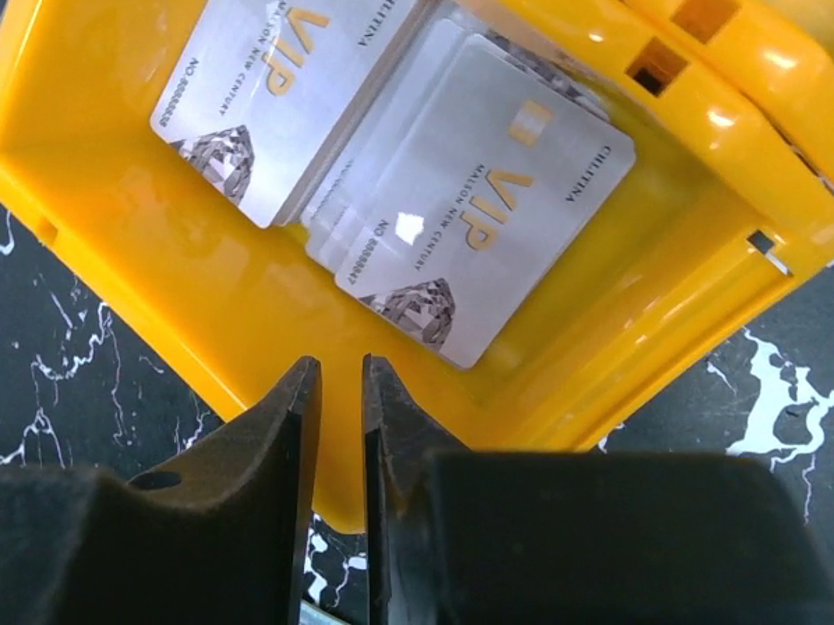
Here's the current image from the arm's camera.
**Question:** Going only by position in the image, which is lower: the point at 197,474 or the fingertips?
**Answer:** The point at 197,474

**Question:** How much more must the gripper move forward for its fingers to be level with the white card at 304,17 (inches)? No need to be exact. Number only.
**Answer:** 4

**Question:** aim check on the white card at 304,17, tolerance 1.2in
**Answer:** No

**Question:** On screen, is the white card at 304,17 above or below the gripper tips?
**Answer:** Above

